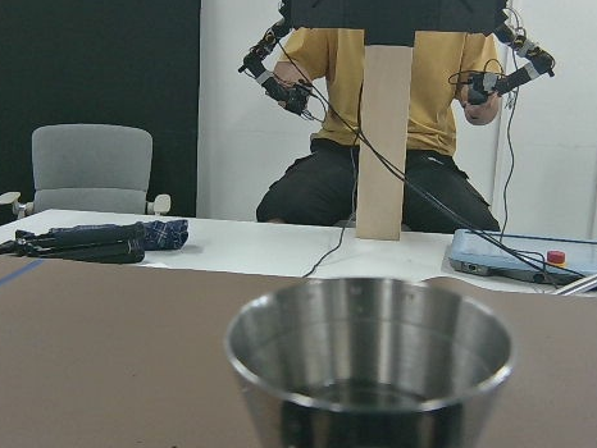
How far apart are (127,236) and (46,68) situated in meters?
1.576

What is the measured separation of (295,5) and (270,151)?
1378mm

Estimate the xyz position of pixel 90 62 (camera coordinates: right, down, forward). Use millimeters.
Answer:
(-801, -625, 2281)

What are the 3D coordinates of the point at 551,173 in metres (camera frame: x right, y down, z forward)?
(1.046, -0.209, 2.436)

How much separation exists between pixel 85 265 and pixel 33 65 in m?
1.914

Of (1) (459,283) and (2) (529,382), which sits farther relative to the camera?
(1) (459,283)

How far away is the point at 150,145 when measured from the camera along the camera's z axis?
90.20 inches

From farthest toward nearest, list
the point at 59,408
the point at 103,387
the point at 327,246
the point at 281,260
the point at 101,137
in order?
1. the point at 101,137
2. the point at 327,246
3. the point at 281,260
4. the point at 103,387
5. the point at 59,408

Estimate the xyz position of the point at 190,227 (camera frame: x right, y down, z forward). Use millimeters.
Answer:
(-232, 6, 1286)

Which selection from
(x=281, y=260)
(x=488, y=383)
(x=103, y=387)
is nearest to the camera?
(x=488, y=383)

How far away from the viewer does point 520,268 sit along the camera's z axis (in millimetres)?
987

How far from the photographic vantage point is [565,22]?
7.564 ft

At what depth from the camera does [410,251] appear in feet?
3.781

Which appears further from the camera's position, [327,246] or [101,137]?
[101,137]

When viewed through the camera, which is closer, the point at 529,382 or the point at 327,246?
the point at 529,382

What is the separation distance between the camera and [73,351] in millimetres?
460

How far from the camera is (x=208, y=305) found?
1.850 ft

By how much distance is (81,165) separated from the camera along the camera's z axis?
7.389 ft

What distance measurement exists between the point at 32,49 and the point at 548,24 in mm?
2019

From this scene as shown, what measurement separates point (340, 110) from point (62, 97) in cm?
125.4

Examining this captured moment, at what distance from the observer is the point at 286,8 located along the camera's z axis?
1.165 m

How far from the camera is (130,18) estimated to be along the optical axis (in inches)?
88.56

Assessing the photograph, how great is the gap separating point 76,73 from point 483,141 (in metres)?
1.647
